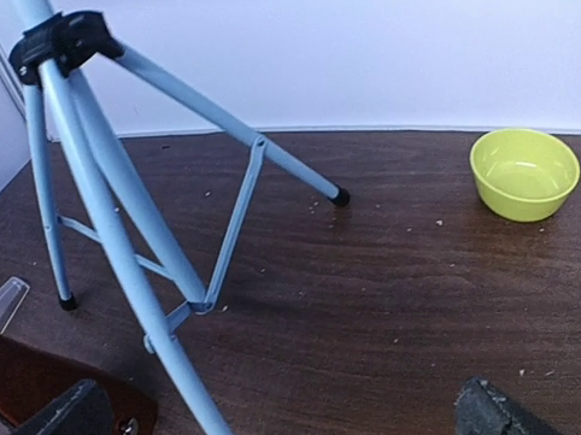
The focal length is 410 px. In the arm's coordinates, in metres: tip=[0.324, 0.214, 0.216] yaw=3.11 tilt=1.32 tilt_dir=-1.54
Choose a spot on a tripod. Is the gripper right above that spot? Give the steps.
Tripod: pixel (58, 41)
Where the gripper would land: below the image
Gap right in the image: about -0.092 m
Gap up in the image: about 0.143 m
Image right, in the arm's axes = (cos(yaw), sin(yaw)) = (cos(3.11), sin(3.11)) = (-1.000, 0.032)
Image up, in the arm's axes = (-sin(yaw), cos(yaw)) = (-0.032, -1.000)
Move = gap right * image right + gap up * image up = -0.092 * (-1.000, 0.032) + 0.143 * (-0.032, -1.000) = (0.087, -0.146) m
Target = tip + move = (0.324, 0.214) + (0.087, -0.146) = (0.411, 0.068) m
Distance to move = sqrt(0.087^2 + (-0.146)^2) = 0.170 m
Lined up (within 0.02 m)? 0.170 >= 0.02, so no
